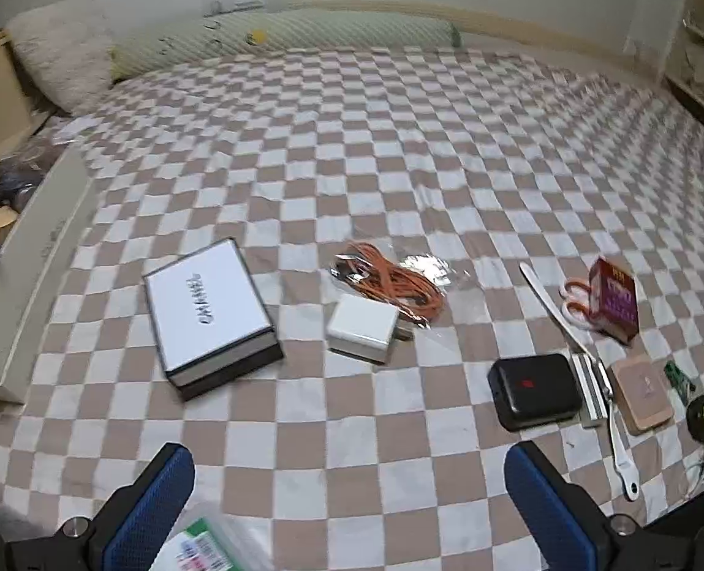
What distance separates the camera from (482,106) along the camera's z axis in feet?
2.01

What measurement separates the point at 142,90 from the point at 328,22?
462 millimetres

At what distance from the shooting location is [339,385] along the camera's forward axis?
0.956 ft

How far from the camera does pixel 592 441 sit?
25.2 cm

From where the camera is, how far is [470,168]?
48.1cm

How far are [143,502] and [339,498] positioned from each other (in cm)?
19.4

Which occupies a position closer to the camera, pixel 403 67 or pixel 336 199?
pixel 336 199

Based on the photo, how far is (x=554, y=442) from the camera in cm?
25.5

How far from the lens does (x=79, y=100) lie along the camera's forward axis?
62.4 cm

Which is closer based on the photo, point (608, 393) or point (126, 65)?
point (608, 393)

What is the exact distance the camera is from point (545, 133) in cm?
56.4

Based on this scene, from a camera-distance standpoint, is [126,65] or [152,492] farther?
[126,65]

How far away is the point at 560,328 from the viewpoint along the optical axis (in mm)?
327

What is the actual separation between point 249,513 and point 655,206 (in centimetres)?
69.0

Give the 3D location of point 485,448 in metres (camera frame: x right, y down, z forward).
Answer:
(0.103, 0.122, 0.256)

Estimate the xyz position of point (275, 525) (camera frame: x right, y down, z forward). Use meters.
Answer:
(-0.054, 0.165, 0.219)

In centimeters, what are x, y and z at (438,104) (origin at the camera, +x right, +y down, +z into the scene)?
(15.3, -32.9, 60.9)

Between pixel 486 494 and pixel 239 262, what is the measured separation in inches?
10.82

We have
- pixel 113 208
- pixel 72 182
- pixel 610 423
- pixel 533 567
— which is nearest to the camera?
pixel 533 567

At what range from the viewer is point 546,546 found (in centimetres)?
6.9

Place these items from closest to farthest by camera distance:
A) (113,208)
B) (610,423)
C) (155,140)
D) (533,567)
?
(533,567) < (610,423) < (113,208) < (155,140)

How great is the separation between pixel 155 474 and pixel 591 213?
21.54 inches

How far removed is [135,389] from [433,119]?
56.4 centimetres
